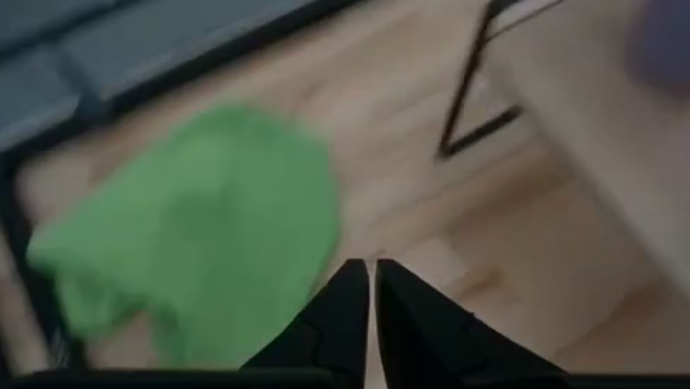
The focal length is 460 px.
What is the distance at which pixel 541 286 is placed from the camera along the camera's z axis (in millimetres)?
401

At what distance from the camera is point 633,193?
0.277m

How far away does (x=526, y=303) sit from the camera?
395 mm

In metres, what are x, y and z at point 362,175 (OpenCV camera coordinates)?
(0.016, -0.018, 0.428)

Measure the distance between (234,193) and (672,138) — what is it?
1.007 ft

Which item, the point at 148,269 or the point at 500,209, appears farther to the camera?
the point at 500,209

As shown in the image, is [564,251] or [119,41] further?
[119,41]

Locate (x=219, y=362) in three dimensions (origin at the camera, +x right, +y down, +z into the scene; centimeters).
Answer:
(-9.5, 12.7, 34.0)

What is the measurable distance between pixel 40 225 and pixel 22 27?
0.759ft

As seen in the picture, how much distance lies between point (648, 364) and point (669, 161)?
0.197m

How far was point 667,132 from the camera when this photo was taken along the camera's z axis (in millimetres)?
289

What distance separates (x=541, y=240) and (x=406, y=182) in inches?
5.13

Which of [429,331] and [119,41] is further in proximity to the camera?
[119,41]

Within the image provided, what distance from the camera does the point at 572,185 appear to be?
43.3 centimetres

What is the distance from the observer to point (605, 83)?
30.2 centimetres

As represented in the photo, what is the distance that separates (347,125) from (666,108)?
25.2 cm

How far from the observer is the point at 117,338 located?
1.170 ft

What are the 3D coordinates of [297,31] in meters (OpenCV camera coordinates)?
(-0.050, -0.169, 0.482)

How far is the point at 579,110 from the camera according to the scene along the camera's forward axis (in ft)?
0.966

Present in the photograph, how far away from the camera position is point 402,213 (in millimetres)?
417

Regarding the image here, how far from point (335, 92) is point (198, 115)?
0.447ft

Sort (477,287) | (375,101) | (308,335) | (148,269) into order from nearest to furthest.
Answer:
(308,335), (148,269), (477,287), (375,101)

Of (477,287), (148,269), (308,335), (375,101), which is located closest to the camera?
(308,335)
